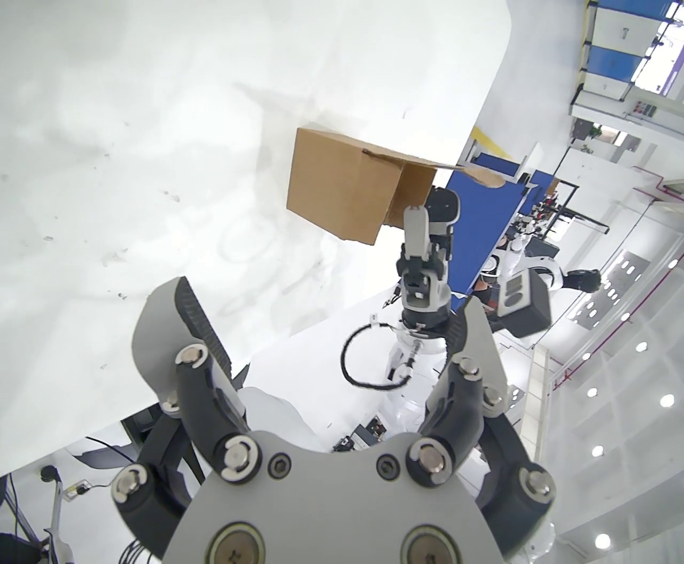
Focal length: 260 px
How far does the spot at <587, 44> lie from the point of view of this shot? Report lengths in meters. ~3.405m
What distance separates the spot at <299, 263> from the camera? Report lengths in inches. ~13.9in
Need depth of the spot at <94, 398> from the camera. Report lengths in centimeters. ~22.7cm
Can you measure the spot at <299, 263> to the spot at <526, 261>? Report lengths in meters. ~2.426m
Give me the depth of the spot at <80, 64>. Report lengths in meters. ~0.119m
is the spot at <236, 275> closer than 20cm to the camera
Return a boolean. false
